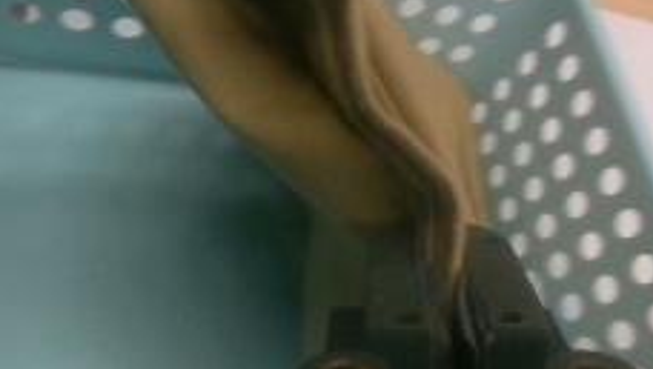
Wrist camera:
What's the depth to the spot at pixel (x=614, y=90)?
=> 19.2 cm
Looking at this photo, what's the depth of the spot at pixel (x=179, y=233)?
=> 20.4 cm
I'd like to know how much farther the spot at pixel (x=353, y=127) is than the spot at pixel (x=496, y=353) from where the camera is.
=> 2.5 cm
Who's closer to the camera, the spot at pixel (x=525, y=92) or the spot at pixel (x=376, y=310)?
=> The spot at pixel (x=376, y=310)
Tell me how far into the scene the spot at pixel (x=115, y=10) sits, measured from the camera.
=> 20.5 cm
